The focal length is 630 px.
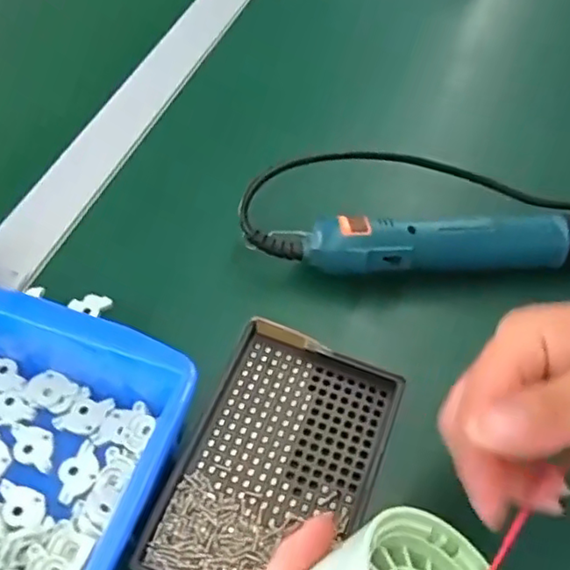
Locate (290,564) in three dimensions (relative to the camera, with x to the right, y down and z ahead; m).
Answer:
(0.002, 0.094, 0.207)

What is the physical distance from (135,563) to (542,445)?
0.176 meters

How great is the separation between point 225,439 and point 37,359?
111 millimetres

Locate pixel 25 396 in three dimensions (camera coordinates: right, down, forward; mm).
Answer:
(-134, 58, 320)

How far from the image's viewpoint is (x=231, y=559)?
10.74 inches

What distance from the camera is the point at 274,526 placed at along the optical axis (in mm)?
290

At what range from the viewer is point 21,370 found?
332 millimetres

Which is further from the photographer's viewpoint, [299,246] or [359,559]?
[299,246]

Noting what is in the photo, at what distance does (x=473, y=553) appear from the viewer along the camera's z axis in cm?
20.8

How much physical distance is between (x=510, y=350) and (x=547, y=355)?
1.3cm

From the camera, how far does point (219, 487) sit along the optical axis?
29.8 cm

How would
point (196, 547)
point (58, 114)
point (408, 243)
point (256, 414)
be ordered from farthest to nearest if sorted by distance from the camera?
point (58, 114) > point (408, 243) > point (256, 414) > point (196, 547)

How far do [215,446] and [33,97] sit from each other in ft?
3.083

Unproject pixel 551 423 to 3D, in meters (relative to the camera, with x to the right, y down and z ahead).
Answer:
(0.089, 0.047, 0.209)

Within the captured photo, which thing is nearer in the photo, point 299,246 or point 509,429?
point 509,429

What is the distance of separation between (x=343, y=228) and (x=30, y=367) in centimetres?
19.0

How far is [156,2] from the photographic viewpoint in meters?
0.843

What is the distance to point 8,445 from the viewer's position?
1.008ft

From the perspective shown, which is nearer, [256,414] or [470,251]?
[256,414]

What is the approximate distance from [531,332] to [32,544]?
23.0 centimetres

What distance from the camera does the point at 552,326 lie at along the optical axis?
0.241m

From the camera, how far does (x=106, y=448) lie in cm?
31.2

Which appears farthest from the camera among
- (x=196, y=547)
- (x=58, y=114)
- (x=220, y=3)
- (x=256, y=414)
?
(x=58, y=114)
